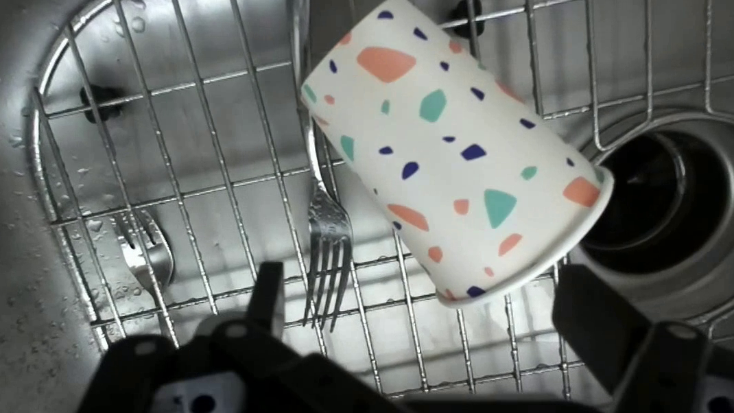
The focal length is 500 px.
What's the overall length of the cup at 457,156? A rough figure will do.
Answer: 11 cm.
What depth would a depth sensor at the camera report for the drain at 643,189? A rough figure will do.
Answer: 34 cm.
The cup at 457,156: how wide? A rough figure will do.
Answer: 7 cm.
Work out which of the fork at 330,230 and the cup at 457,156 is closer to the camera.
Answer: The cup.
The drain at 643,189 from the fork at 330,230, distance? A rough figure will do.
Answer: 22 cm.
